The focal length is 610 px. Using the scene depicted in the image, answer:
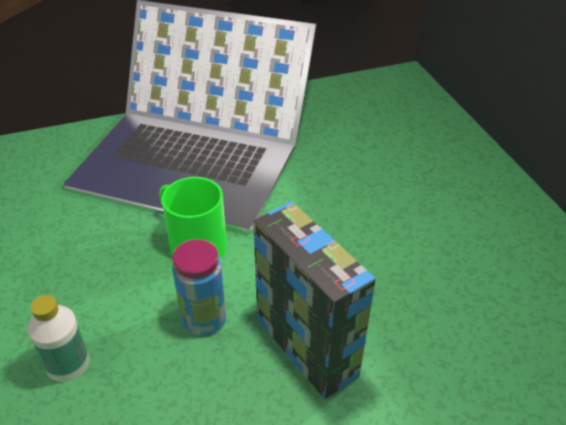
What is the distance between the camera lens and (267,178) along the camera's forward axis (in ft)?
3.501

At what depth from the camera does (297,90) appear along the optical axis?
111.5cm

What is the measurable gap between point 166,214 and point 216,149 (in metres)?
0.280

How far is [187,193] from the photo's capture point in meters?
0.935

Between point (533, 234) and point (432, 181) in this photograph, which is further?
point (432, 181)

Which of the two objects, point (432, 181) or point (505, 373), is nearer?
point (505, 373)

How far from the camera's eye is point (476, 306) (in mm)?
880

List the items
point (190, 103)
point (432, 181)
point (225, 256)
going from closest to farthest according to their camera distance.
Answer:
point (225, 256) → point (432, 181) → point (190, 103)

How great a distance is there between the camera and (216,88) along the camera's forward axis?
1156mm

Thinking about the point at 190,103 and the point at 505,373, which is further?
the point at 190,103

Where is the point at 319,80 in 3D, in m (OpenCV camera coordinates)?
(0.079, -0.285, 1.327)

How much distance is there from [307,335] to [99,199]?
0.496 m

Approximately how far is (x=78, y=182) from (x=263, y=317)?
44.5 centimetres

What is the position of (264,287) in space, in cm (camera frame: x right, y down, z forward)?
(-2.5, 9.7, 78.8)

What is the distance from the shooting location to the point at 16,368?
79.5 cm

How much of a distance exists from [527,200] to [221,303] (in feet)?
1.843

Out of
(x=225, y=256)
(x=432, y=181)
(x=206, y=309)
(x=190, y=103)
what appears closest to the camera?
(x=206, y=309)

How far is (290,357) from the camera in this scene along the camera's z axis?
81.1cm

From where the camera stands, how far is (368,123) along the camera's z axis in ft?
3.966

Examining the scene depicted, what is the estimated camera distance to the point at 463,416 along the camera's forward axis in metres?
0.756

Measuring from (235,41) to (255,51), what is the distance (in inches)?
1.72

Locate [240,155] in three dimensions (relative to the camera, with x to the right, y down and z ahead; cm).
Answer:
(-7.8, -10.4, 111.3)

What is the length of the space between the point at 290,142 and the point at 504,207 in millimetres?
388
